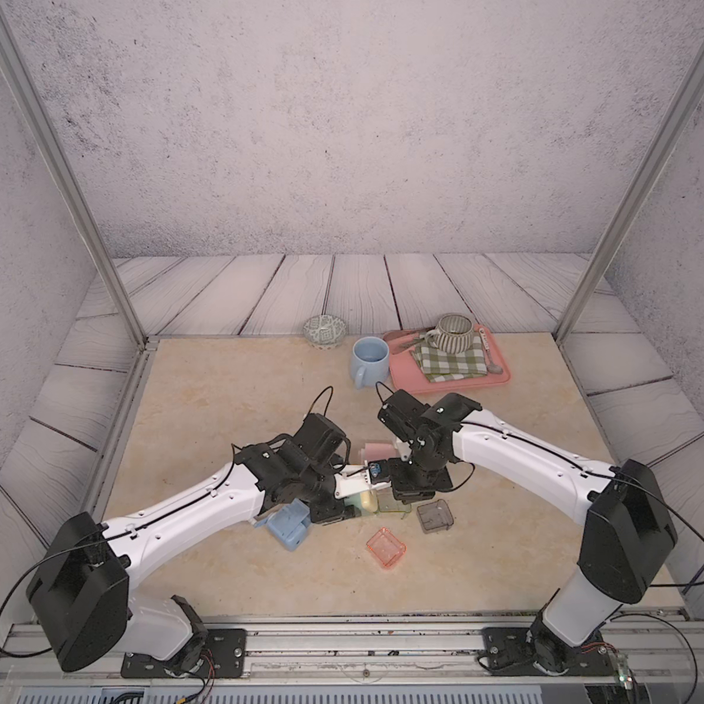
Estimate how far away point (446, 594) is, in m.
0.81
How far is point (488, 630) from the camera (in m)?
0.76
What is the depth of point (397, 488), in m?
0.73
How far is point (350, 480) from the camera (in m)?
0.69
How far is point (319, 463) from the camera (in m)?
0.64
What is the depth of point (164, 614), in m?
0.59
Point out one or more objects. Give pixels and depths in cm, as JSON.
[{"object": "metal spoon", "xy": [494, 370], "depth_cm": 114.4}, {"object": "green checkered cloth", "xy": [436, 366], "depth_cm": 114.7}, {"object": "red transparent tray", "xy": [383, 544], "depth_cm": 87.0}]
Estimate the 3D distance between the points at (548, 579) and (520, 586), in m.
0.06
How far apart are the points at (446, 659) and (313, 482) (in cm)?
39.9
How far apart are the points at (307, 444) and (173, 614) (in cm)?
29.9
